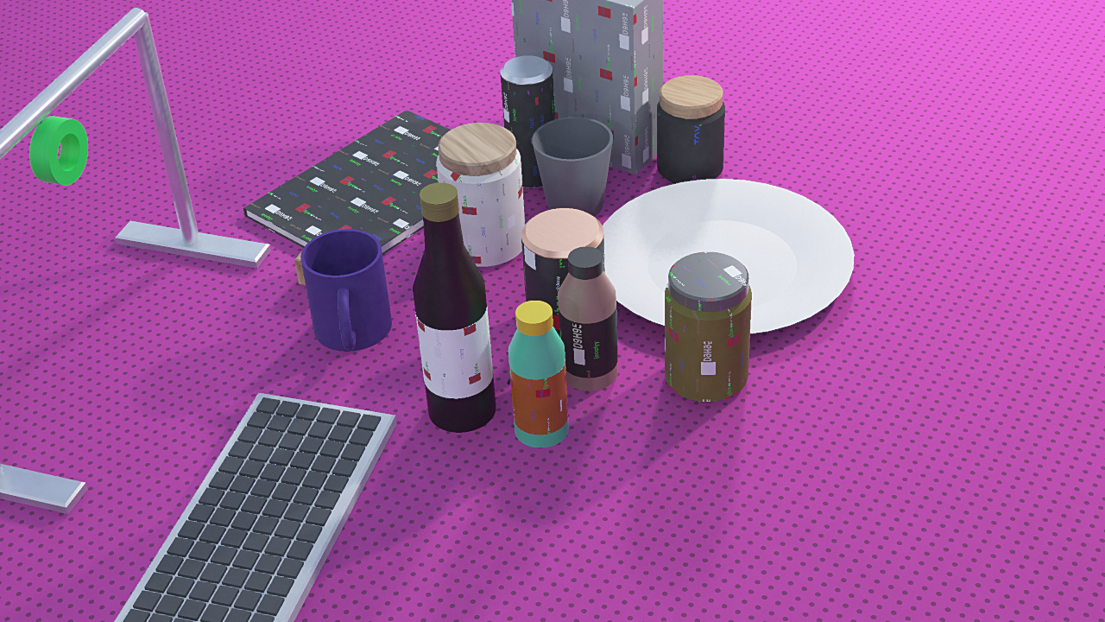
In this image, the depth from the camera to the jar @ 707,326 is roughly 1.31 m.
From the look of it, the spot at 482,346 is 1.31 m from the camera.
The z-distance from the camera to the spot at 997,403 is 1.36 m.
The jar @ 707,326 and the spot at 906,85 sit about 0.60 m from each other.
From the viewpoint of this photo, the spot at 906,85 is 1.77 m away.
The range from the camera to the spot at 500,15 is 1.94 m.
